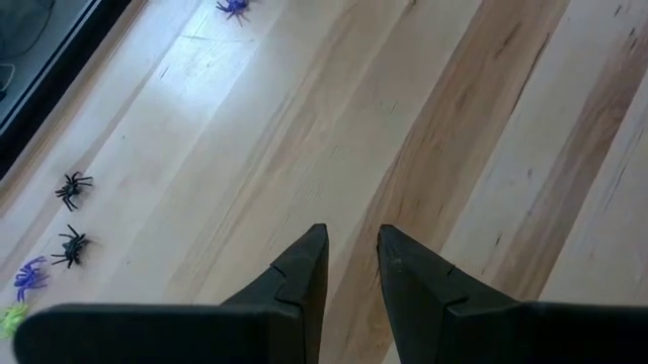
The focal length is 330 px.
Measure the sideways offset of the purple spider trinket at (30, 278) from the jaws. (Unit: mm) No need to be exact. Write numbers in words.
Left by two hundred thirty-three millimetres.
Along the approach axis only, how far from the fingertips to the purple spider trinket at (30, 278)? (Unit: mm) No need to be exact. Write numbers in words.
One hundred eight millimetres.
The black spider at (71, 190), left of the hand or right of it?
Left.
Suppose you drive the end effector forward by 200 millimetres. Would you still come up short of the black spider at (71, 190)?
No.
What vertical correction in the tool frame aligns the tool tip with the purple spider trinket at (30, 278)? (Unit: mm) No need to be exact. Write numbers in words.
Down by ninety-five millimetres.
